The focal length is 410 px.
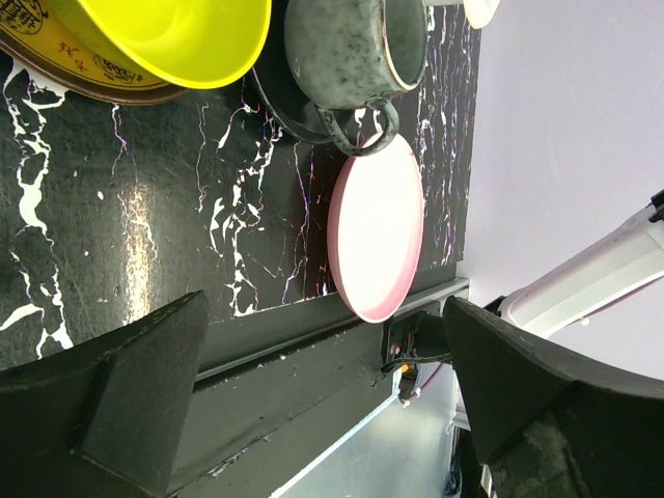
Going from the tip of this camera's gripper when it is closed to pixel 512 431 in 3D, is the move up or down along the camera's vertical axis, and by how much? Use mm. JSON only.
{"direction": "down", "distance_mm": 23}

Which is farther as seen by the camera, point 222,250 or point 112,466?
point 222,250

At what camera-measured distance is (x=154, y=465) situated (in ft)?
0.34

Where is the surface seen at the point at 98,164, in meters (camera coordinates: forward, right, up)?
(0.200, -0.117, 0.044)

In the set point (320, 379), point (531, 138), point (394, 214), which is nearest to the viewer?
point (320, 379)

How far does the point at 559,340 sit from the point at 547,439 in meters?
0.82

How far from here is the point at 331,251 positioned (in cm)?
35.9

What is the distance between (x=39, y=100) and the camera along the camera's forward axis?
17.7 centimetres

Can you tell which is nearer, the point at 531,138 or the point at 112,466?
the point at 112,466

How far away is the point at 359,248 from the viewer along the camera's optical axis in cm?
42.6

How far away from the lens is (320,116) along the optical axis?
0.31m

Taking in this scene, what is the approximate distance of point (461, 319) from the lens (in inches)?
5.23

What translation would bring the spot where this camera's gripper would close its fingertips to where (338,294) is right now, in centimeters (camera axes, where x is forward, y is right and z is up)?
(27.0, 0.7, -2.3)

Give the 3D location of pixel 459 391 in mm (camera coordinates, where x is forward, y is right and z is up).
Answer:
(851, 266, -293)

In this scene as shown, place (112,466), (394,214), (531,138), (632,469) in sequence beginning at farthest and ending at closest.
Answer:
(531,138), (394,214), (112,466), (632,469)

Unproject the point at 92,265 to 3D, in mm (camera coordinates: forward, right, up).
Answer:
(203, -122, -6)

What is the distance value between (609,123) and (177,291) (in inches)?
30.24

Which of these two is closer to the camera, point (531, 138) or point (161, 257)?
point (161, 257)

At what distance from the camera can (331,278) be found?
0.40 metres

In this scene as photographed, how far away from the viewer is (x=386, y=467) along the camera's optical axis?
557 mm

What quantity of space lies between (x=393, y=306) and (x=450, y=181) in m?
0.31

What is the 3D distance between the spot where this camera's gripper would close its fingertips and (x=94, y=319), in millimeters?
135

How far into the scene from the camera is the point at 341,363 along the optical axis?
1.393 feet

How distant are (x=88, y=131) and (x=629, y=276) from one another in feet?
1.52

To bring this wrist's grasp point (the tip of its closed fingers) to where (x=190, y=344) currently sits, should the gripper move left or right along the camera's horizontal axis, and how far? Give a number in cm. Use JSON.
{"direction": "left", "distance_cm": 4.4}

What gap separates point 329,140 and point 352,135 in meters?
0.08

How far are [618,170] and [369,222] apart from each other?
0.53 metres
